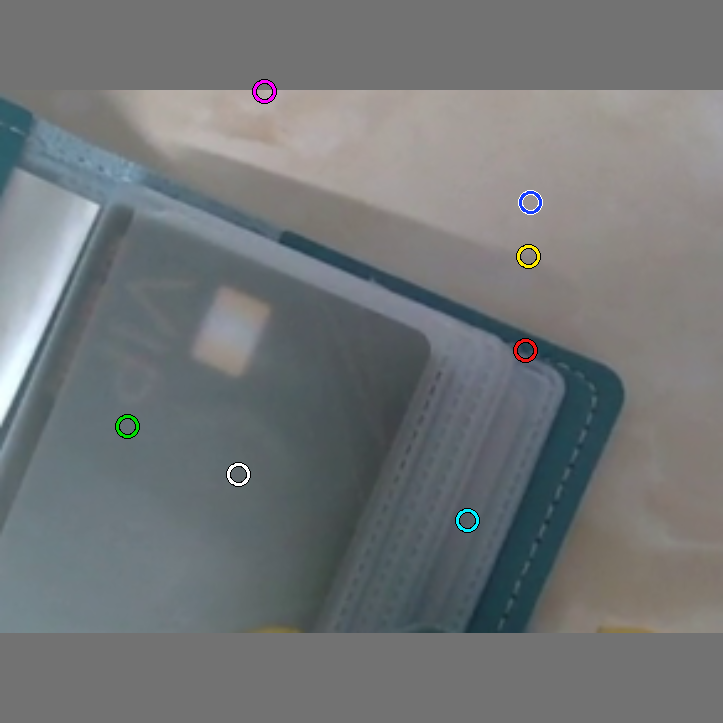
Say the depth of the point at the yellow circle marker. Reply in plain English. The point at the yellow circle marker sits about 132 mm away.
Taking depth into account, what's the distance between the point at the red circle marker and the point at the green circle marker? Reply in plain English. 59 mm or so.
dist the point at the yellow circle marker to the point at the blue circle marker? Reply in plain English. Best guess: 9 mm.
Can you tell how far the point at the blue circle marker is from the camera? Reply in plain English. About 132 mm.
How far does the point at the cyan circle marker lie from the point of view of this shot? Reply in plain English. The camera is 114 mm from the point at the cyan circle marker.
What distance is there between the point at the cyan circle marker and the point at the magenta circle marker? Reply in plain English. Somewhere around 75 mm.
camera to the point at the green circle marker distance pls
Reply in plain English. Estimated at 120 mm.
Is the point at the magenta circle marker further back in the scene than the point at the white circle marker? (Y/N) Y
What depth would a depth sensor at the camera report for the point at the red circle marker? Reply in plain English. About 130 mm.
